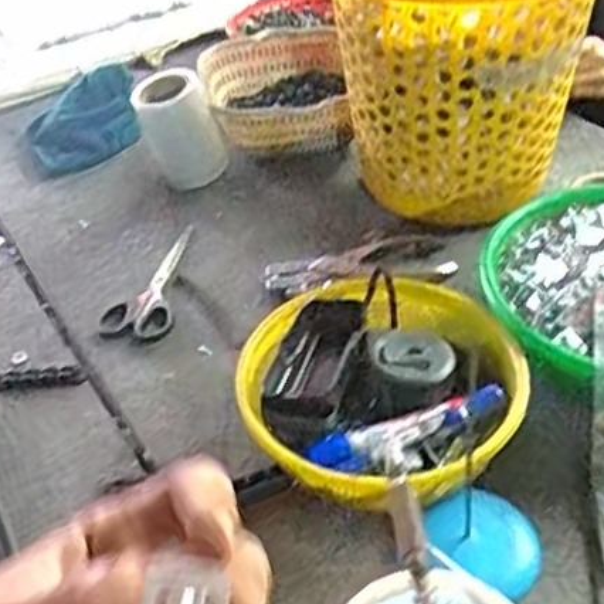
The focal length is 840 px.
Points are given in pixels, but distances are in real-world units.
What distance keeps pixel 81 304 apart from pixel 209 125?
0.26m

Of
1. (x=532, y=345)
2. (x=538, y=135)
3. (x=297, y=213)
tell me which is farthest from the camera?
(x=297, y=213)

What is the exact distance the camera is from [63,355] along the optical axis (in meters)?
0.72

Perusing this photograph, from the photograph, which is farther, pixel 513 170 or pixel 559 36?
pixel 513 170

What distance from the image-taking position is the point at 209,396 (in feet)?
2.18

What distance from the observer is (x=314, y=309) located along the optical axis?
641 millimetres

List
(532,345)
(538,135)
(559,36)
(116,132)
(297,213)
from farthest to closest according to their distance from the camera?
(116,132)
(297,213)
(538,135)
(559,36)
(532,345)

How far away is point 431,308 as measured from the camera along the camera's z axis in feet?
2.08

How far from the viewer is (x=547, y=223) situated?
0.69 meters

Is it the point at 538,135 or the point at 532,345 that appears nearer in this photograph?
the point at 532,345

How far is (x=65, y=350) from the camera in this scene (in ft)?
2.37

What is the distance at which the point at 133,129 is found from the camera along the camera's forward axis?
1001 millimetres

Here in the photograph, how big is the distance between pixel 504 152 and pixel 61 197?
49.1 centimetres

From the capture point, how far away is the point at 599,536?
0.54 m

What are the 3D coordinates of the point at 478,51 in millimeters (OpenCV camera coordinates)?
(142, -201, 671)

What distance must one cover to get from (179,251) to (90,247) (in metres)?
0.10

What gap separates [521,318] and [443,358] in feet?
0.22

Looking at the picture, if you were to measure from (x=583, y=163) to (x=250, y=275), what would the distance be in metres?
0.38

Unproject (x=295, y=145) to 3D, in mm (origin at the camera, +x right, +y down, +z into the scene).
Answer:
(-7, -177, 943)

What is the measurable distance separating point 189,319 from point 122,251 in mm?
146

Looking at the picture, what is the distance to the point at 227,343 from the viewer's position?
0.70 meters

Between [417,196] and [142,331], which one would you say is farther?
[417,196]

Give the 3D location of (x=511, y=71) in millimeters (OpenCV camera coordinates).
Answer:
(173, -190, 693)
